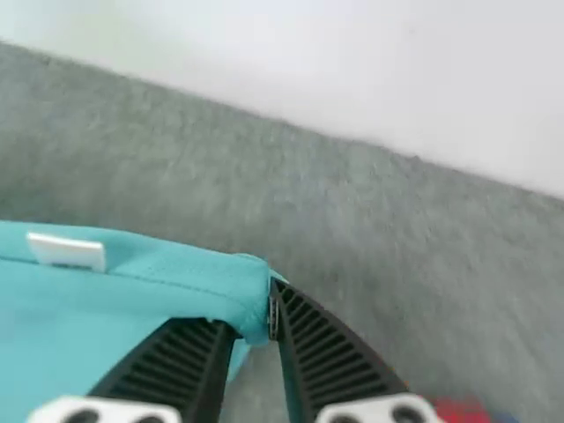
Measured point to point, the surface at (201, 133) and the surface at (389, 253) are 20.6 cm apart.
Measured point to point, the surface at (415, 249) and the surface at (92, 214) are 27.7 cm apart.
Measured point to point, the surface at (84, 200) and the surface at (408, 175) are 29.6 cm apart.
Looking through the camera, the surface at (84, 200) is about 32.4 cm away.
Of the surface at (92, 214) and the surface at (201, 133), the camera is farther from the surface at (201, 133).
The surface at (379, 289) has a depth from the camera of 33.5 cm.
